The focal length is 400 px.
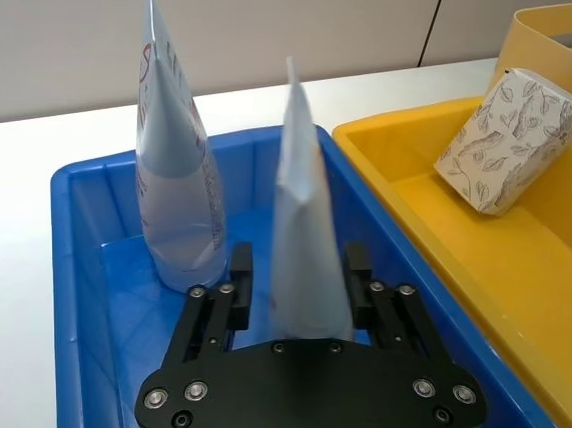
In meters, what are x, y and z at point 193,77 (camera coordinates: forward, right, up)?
(0.408, -0.096, 0.143)

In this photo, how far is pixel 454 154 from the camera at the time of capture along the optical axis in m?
0.33

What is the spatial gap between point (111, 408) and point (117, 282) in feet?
0.29

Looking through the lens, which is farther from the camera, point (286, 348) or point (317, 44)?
point (317, 44)

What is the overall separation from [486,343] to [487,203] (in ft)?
0.54

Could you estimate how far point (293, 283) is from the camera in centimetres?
12.9

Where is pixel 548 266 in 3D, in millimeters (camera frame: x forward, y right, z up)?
(299, 200, -40)

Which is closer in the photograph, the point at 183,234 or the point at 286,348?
the point at 286,348

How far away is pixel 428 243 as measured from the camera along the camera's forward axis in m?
0.22

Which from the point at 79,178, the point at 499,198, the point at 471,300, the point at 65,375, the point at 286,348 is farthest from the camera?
the point at 499,198

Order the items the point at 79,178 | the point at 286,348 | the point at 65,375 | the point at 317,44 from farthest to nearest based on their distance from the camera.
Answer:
1. the point at 317,44
2. the point at 79,178
3. the point at 65,375
4. the point at 286,348

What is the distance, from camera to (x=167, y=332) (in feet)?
0.78

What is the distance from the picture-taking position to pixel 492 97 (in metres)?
0.31

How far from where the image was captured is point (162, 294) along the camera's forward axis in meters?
0.25

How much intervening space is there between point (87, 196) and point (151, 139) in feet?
0.34

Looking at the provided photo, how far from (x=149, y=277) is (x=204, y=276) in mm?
43

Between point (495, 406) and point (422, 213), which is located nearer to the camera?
point (495, 406)

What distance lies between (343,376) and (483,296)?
117 mm

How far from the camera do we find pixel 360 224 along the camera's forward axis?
9.40 inches

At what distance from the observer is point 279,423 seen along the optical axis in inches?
3.91

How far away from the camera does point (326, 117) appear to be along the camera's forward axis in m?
0.41

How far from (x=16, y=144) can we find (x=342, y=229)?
284mm

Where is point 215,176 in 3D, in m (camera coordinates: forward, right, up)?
(0.201, -0.036, 0.019)
